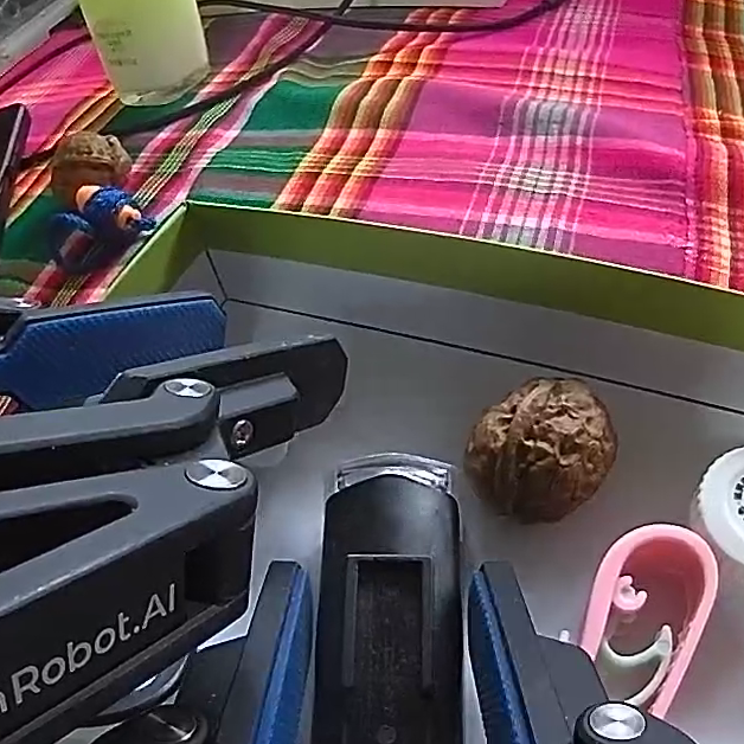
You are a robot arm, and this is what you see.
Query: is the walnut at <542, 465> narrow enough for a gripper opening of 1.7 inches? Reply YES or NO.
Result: YES
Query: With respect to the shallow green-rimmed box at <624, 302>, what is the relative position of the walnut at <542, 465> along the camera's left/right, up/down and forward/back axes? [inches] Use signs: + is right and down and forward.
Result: (-0.8, +1.2, -0.5)
